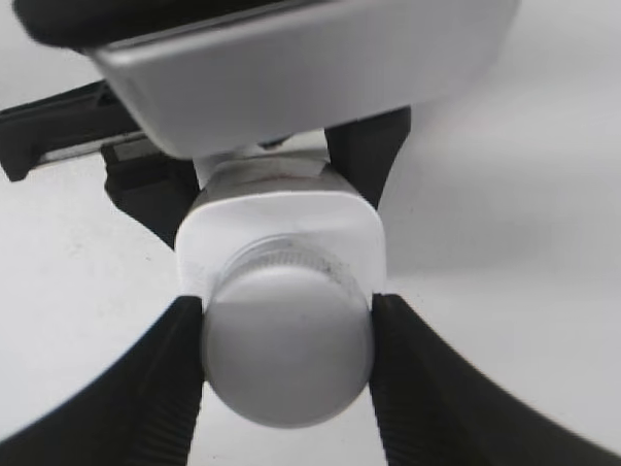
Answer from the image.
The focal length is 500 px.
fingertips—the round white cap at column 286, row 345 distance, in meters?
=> 0.015 meters
